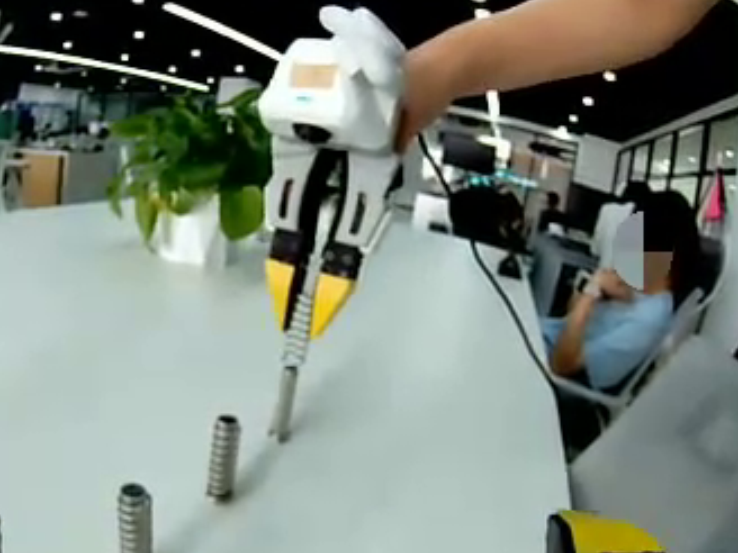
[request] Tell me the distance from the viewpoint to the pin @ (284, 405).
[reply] 0.327 m, roughly.
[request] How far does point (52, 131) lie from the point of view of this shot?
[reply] Point (52, 131) sits about 5.139 m away.
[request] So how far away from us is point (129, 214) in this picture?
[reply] The depth is 1.057 m.
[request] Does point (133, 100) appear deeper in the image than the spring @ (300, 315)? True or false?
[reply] true
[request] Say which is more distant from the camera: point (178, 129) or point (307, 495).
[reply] Point (178, 129) is farther.
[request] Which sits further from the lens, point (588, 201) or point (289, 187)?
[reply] The farther one is point (588, 201).
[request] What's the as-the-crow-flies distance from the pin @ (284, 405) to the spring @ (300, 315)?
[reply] Around 0.069 m, point to point.
